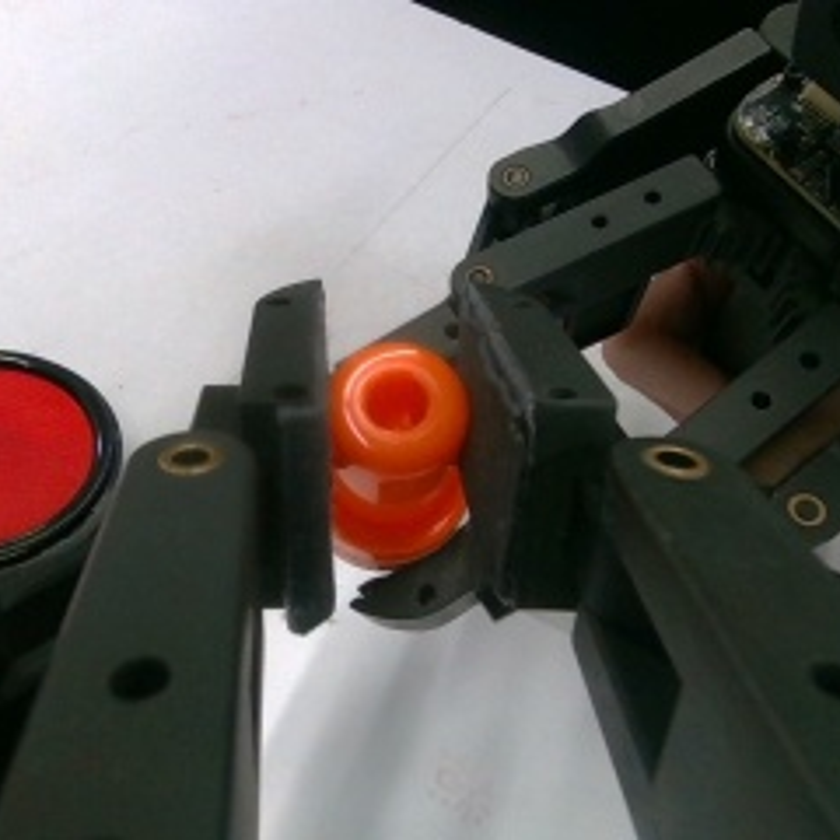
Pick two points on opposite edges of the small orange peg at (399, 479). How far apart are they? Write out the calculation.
Real span ≈ 3.1 cm
Endpoints: (399, 344), (399, 565)
Apparent span = 565 - 344 = 221 px
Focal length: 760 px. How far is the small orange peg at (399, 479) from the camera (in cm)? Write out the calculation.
Distance = focal length · real span / apparent span = 760 · 3.1 / 221 = 10.7 cm
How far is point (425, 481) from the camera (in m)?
0.10
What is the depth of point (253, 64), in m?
0.37
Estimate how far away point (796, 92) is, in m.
0.13
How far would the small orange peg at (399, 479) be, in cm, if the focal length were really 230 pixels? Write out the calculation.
Distance = focal length · real span / apparent span = 230 · 3.1 / 221 = 3.2 cm
